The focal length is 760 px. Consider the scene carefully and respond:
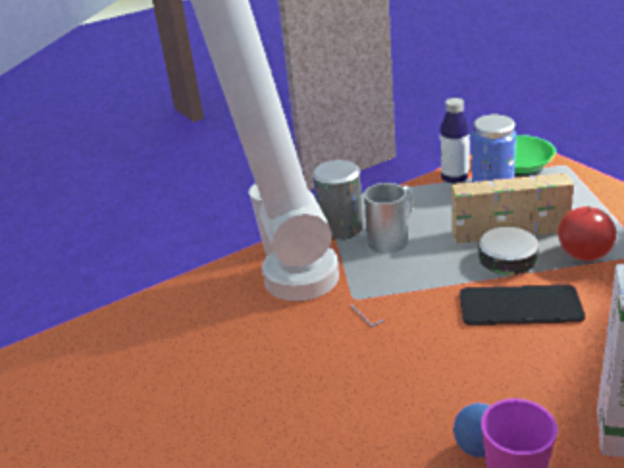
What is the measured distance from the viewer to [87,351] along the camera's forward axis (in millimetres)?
1041

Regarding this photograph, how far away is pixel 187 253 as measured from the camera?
2.579 m

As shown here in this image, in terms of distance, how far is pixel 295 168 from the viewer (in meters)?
1.009

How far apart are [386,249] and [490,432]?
44.6 centimetres

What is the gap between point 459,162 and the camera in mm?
1309

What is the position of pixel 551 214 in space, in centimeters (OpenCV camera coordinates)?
(36.8, -3.0, 115.0)

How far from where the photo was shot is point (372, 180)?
288.8 centimetres

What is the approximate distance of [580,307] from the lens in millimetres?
1001

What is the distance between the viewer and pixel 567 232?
1.073 meters

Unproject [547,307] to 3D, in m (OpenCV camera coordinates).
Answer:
(0.316, 0.098, 1.008)

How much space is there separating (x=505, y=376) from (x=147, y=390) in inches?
17.56

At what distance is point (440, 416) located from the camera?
2.873ft

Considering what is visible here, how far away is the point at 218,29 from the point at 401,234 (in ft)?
1.439
